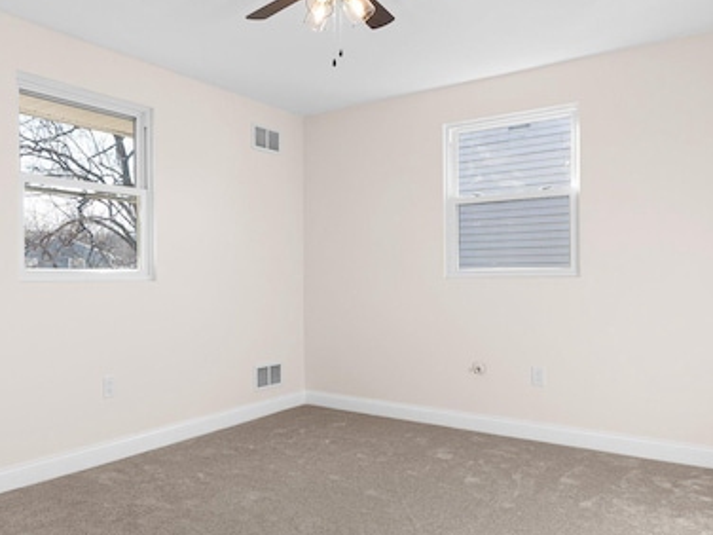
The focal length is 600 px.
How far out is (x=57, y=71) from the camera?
3.39 meters

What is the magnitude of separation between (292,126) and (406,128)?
107 cm

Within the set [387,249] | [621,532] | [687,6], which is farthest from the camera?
[387,249]

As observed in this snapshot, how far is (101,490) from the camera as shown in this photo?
3.09m

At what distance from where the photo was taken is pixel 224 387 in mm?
4535

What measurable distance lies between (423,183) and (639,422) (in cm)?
223

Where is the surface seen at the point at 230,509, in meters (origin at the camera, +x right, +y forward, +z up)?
(-0.63, 2.88, -1.20)

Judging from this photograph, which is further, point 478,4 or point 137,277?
point 137,277

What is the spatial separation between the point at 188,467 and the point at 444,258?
2430 mm

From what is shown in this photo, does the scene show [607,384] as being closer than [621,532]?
No

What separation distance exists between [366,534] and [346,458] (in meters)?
1.12

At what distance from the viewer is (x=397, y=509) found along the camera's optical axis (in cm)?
296

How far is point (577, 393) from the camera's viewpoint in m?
4.17

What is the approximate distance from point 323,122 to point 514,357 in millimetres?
2552

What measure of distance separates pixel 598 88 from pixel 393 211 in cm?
167

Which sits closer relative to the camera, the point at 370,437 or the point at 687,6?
the point at 687,6

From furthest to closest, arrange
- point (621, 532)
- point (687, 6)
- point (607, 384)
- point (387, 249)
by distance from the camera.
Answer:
point (387, 249), point (607, 384), point (687, 6), point (621, 532)

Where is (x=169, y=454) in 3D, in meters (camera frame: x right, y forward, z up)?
(-1.22, 3.76, -1.22)

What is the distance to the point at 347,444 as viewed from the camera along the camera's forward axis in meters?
4.08

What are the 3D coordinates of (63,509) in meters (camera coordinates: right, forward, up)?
(-1.46, 2.81, -1.20)

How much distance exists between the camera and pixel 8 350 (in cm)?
311

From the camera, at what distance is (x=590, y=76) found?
4.14 meters

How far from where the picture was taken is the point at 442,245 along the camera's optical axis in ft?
15.5
